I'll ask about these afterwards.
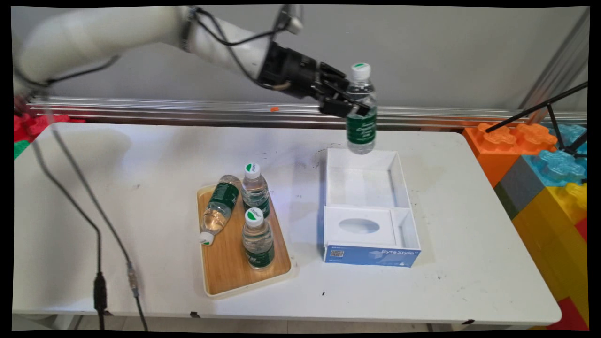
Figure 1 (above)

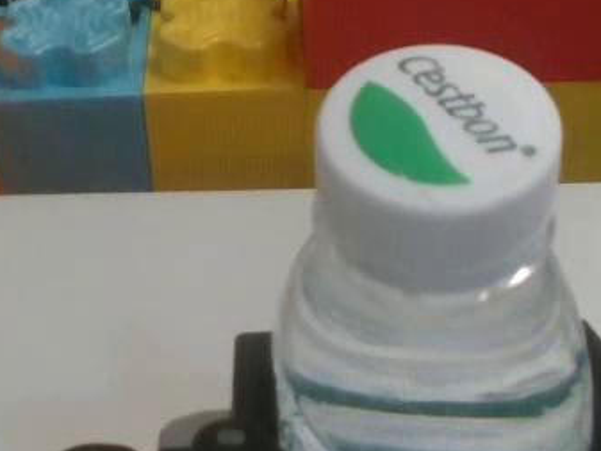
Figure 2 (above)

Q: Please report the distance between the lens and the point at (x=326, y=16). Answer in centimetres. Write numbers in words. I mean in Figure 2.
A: Ninety-three centimetres.
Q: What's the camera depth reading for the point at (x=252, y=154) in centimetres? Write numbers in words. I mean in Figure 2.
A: One hundred two centimetres.
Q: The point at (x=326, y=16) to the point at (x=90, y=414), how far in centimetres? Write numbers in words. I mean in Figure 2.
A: Forty-seven centimetres.
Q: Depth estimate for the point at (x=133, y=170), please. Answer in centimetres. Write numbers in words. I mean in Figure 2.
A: One hundred two centimetres.
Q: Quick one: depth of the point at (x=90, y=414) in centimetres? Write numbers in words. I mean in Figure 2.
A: Fifty-eight centimetres.
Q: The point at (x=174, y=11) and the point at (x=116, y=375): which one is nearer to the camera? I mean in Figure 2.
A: The point at (x=116, y=375).
